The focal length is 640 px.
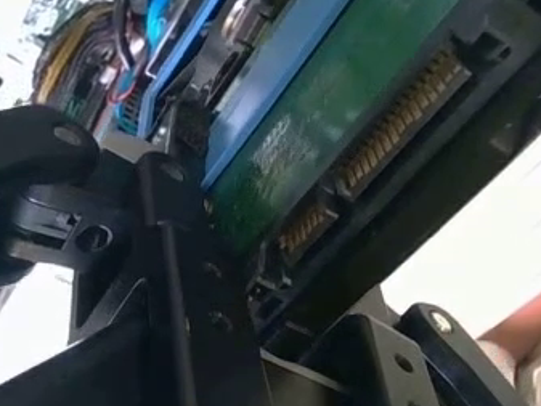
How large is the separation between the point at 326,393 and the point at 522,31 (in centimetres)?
5.6

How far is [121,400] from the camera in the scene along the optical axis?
0.235 ft

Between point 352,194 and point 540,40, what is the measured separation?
34mm

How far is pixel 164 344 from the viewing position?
7.6 centimetres

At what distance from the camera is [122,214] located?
104 millimetres

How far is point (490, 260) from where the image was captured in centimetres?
49.4

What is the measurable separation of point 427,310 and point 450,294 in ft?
1.360

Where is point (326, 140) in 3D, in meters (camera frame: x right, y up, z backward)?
(0.009, 0.010, -0.105)

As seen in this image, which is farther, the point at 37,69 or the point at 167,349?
the point at 37,69

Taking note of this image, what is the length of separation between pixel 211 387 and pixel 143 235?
0.104 ft

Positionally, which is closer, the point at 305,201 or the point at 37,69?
the point at 305,201

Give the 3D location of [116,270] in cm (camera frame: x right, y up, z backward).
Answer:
(-2.6, -1.1, -10.6)

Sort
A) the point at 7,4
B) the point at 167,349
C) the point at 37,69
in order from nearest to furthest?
the point at 167,349 → the point at 37,69 → the point at 7,4

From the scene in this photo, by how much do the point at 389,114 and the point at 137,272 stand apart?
0.147 ft

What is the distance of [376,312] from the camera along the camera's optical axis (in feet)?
0.384

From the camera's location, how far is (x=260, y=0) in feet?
0.501

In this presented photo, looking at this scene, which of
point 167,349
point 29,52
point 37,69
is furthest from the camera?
point 29,52

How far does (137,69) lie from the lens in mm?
274

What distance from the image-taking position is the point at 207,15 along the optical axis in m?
0.175

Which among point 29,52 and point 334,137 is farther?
point 29,52

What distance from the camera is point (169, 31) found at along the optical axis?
0.223m

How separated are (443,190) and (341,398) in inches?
1.33

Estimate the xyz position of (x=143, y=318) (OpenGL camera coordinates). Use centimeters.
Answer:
(-1.7, -1.6, -8.5)
